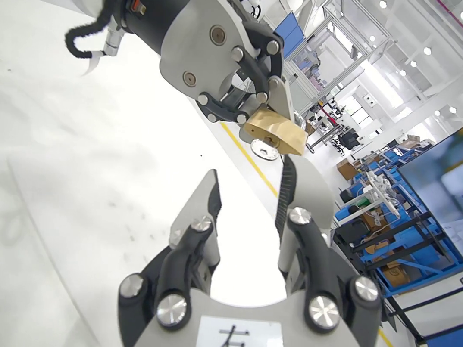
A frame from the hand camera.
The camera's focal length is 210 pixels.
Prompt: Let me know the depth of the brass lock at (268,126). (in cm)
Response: About 15.2 centimeters from the camera.

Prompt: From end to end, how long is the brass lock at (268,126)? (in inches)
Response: That's around 1.8 inches.

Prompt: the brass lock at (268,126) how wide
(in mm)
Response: I'd put it at 26 millimeters.

